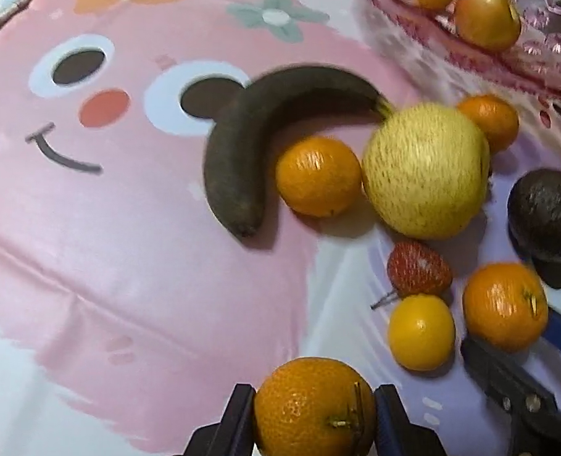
(1) Could you estimate how far the worktop at (63, 277) is from the camera?
Solution: Approximately 169 millimetres.
(2) Tell me if the spot at (95, 9) is nearer to the camera than 200 millimetres.
Solution: Nope.
(3) which is deeper the spot at (103, 387) or the spot at (129, 128)
Solution: The spot at (129, 128).
(4) How far into the scene is the spot at (337, 179), counting from the camera?
Solution: Approximately 169 millimetres.
(5) the depth at the spot at (226, 373)?
Solution: Approximately 160 millimetres.
